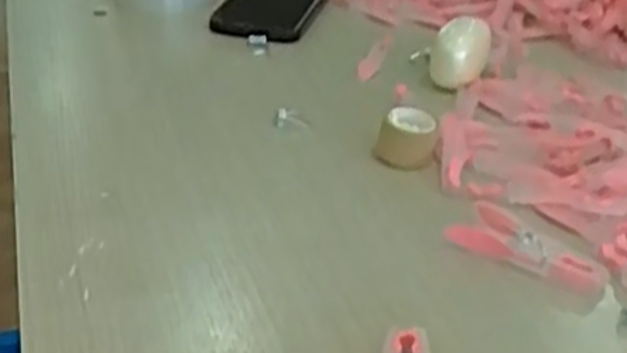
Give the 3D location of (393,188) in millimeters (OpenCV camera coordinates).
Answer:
(47, 7, 558)

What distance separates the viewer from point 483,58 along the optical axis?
722 millimetres

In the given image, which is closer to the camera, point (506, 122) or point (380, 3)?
point (506, 122)

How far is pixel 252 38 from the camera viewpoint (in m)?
0.74

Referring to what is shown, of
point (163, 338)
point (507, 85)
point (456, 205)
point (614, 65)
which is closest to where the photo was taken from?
point (163, 338)

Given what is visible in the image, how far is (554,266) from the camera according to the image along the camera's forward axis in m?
0.49

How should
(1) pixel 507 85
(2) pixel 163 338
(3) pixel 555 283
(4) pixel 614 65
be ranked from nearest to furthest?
1. (2) pixel 163 338
2. (3) pixel 555 283
3. (1) pixel 507 85
4. (4) pixel 614 65

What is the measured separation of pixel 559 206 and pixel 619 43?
0.32 meters

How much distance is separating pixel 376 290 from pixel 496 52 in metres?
0.36

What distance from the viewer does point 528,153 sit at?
0.61 meters

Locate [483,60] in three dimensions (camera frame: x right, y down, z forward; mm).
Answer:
(128, -88, 722)

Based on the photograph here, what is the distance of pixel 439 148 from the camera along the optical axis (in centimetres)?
58.7

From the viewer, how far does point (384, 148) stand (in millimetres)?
586

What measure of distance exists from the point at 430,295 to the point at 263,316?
80 millimetres

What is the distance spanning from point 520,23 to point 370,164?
1.084ft

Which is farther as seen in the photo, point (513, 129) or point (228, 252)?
point (513, 129)

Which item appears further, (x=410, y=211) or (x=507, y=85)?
(x=507, y=85)

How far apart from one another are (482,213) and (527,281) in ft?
0.19

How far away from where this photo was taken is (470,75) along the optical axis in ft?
2.35

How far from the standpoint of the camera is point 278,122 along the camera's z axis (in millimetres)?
620

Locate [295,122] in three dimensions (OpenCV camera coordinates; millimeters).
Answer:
(-12, -35, 616)

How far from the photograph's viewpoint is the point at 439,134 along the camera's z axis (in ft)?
1.95

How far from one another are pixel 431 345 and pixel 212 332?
0.10 meters
